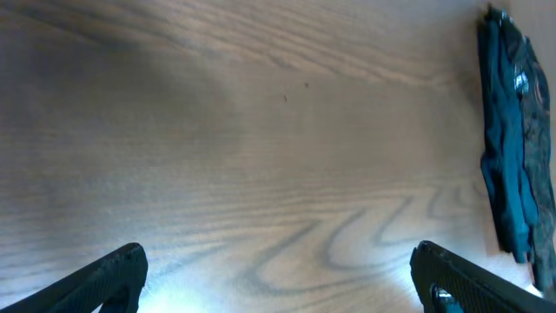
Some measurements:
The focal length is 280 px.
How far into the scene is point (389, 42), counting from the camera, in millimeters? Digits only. 454
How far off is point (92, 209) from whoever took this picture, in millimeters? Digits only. 212
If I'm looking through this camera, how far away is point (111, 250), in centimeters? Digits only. 21.6
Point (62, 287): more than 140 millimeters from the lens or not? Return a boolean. False
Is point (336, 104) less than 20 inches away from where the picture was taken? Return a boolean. True
